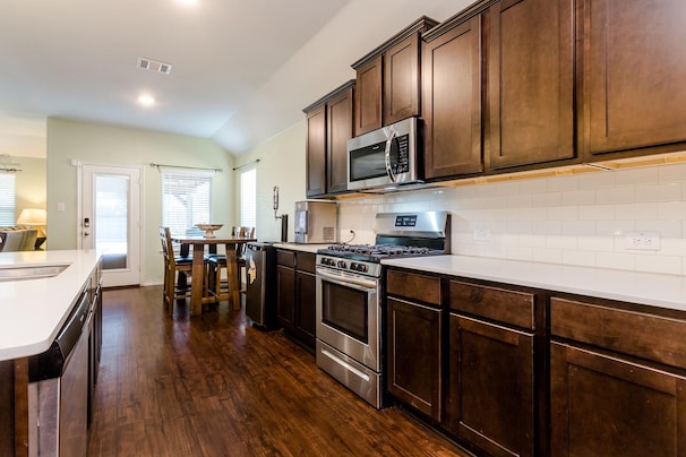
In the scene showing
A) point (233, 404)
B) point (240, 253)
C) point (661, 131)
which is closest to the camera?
point (661, 131)

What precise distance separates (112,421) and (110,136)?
5.36 meters

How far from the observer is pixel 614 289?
1.25m

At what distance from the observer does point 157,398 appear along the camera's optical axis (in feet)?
7.59

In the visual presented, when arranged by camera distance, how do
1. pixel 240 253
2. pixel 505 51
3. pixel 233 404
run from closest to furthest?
pixel 505 51 → pixel 233 404 → pixel 240 253

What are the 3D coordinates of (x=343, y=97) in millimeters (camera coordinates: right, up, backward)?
(6, 1161, -3124)

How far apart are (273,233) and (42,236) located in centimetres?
560

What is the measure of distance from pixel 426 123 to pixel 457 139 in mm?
288

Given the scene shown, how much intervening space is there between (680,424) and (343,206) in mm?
3040

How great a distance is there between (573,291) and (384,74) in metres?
1.95

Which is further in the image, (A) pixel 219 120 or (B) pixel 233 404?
(A) pixel 219 120

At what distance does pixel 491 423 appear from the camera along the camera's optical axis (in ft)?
5.18

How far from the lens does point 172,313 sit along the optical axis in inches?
171

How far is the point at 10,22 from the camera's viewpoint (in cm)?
293

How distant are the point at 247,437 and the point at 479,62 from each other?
93.8 inches

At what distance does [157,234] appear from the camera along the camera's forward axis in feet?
20.7

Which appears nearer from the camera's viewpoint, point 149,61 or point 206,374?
point 206,374

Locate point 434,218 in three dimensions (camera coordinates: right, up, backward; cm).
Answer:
(66, 7, -255)

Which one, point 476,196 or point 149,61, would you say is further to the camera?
point 149,61

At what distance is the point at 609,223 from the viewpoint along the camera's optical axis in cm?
171

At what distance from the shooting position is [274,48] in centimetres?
330

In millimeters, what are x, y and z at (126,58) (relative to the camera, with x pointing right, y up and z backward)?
(-2164, 1704, -3543)

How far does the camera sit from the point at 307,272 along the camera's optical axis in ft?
10.1
